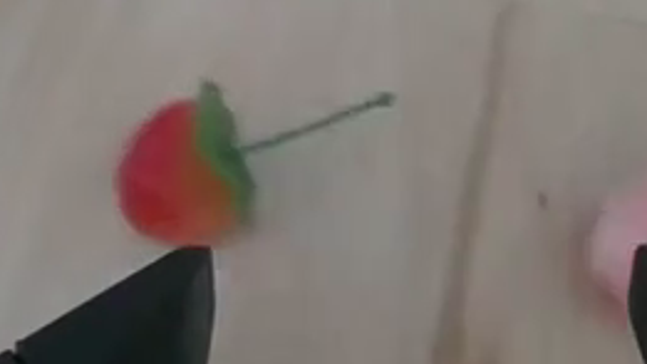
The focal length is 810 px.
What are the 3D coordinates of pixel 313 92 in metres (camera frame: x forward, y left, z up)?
(0.165, 0.002, 0.018)

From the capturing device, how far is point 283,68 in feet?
0.54

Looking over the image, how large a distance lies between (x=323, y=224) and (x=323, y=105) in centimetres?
2.5

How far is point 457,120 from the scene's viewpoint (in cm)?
16.4

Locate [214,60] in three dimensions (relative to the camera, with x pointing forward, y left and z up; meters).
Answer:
(0.166, 0.022, 0.025)

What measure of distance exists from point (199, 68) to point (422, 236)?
57 mm

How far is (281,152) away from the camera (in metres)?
0.16

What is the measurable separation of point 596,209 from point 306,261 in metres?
0.06

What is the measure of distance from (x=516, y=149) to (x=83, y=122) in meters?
0.09

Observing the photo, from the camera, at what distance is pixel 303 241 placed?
15.9 centimetres

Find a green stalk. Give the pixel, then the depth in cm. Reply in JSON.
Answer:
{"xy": [221, 137], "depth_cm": 14.7}

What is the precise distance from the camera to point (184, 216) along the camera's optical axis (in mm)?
149

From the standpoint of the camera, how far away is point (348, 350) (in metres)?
0.15

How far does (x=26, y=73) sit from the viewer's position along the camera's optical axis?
165 millimetres

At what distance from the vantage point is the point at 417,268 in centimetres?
15.8
